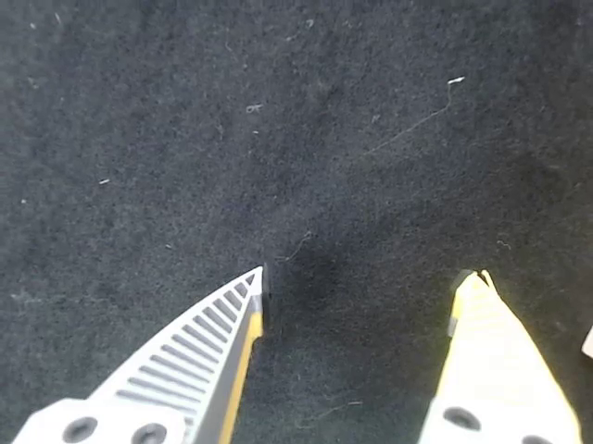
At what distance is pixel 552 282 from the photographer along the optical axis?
0.141m

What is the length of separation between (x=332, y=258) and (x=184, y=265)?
0.051 meters

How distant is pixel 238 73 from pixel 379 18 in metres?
0.049

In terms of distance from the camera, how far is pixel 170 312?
14.5 cm

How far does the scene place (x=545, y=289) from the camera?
0.463 ft

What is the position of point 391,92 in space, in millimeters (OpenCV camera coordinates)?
(31, -43, 138)

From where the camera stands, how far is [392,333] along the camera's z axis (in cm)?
14.3

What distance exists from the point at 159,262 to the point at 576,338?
14.4 centimetres

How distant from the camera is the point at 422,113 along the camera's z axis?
138mm

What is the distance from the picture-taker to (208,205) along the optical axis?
5.61 inches

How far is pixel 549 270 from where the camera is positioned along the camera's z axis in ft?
0.461

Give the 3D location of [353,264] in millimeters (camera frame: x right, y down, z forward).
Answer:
(20, 14, 142)

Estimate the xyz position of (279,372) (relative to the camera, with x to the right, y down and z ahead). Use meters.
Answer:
(-0.006, 0.052, 0.146)

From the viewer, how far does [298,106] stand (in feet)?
0.455

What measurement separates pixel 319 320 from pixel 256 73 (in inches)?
3.38

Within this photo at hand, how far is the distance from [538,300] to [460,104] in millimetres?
71

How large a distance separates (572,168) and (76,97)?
0.166 m

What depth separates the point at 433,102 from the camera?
0.137 metres
